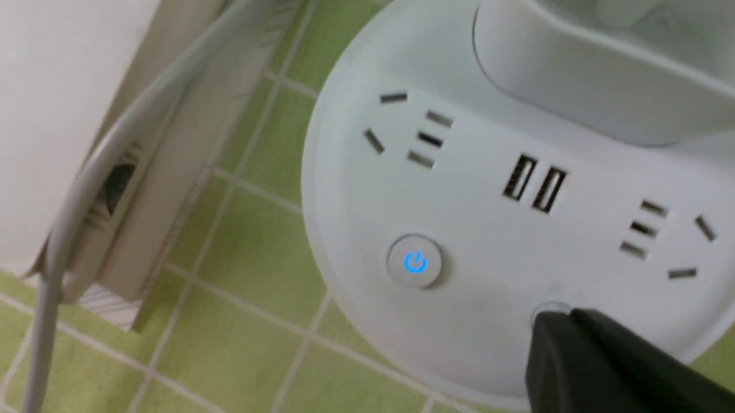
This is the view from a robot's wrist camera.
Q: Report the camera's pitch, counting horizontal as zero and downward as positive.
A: 83°
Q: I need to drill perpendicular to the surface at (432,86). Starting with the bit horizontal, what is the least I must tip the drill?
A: 89°
